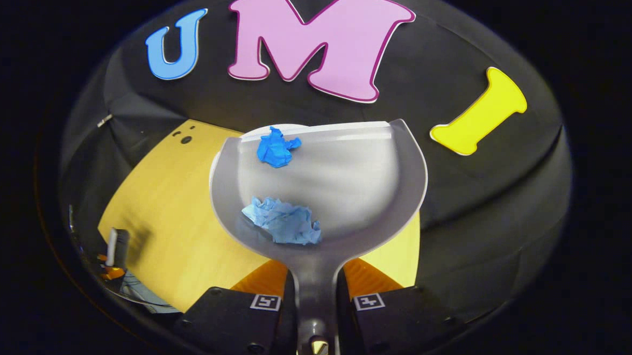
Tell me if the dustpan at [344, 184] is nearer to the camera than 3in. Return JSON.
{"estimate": false}
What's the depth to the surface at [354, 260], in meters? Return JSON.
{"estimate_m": 0.121}
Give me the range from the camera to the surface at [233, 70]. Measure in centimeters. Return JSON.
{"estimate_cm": 32.3}
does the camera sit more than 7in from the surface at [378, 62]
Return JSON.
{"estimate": true}
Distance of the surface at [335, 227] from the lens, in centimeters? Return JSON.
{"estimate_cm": 17.4}
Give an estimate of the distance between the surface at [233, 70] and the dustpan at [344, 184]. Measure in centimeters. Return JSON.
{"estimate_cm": 42.1}
